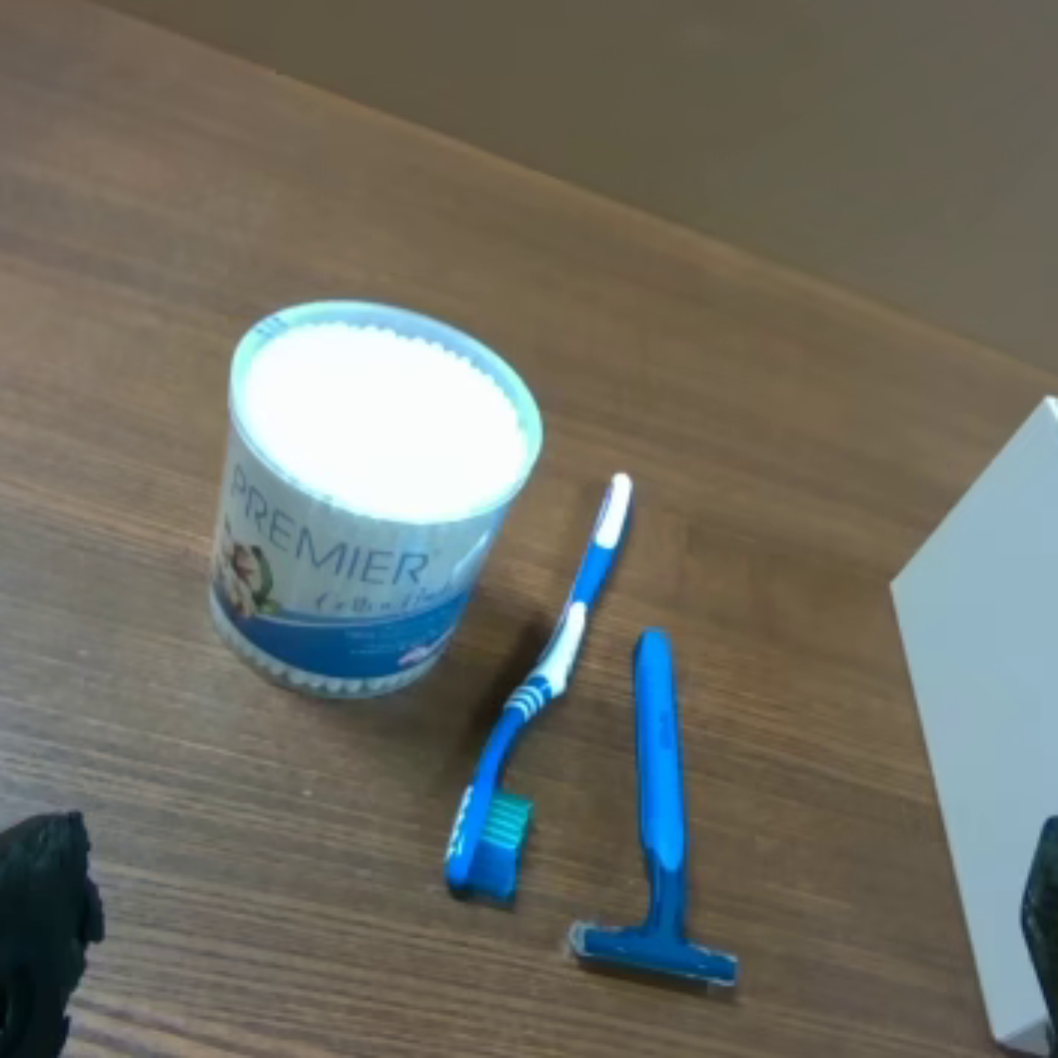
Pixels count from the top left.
the container at pixel (346, 564) grasp width - 6.8cm
the container at pixel (346, 564) overall length - 10.7cm
the toothbrush at pixel (493, 813) observed depth - 25.4cm
